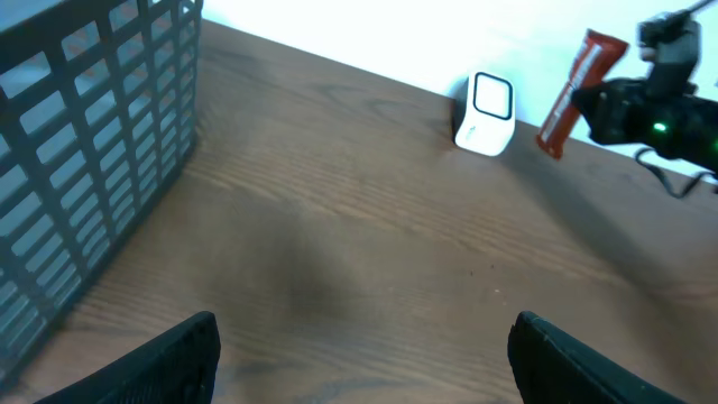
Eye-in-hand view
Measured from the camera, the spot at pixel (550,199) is 612 millimetres away.
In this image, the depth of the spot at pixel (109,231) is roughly 307 millimetres.
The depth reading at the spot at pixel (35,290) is 239 millimetres.
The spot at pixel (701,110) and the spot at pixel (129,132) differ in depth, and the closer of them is the spot at pixel (129,132).
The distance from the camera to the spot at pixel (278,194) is 459 millimetres.
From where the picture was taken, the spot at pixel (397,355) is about 380 millimetres away.
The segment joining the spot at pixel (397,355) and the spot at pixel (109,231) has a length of 295 millimetres.
